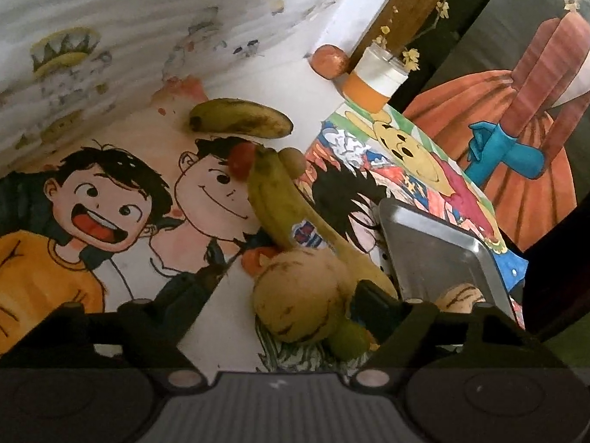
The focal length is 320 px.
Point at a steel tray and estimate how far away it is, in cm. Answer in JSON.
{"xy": [440, 250], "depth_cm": 32.6}
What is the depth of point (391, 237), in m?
0.286
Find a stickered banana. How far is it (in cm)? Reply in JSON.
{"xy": [293, 211], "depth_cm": 19.8}
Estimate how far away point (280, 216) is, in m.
0.196
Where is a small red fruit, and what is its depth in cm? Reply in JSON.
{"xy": [241, 161], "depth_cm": 23.5}
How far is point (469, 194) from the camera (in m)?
0.524
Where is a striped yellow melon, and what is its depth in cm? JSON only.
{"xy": [297, 297], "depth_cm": 14.7}
